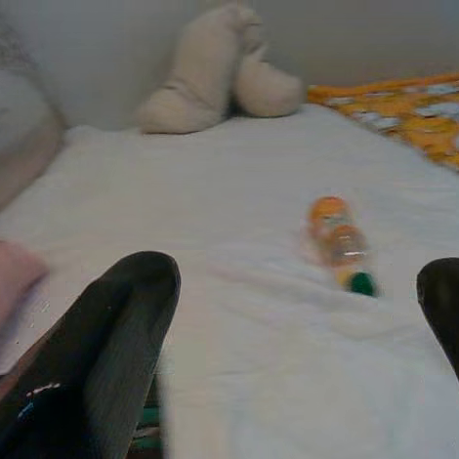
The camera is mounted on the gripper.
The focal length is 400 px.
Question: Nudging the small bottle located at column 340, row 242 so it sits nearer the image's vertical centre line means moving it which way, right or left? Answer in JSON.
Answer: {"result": "left"}

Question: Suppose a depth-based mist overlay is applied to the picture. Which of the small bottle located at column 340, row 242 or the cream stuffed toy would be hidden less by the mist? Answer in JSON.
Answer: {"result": "the small bottle"}

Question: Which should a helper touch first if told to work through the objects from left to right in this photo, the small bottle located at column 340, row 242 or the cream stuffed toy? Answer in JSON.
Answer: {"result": "the cream stuffed toy"}

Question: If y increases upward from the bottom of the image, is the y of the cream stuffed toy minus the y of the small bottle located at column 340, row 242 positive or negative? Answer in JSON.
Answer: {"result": "positive"}

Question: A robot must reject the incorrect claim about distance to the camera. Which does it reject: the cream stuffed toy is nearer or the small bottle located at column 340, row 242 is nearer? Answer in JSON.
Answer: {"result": "the cream stuffed toy is nearer"}

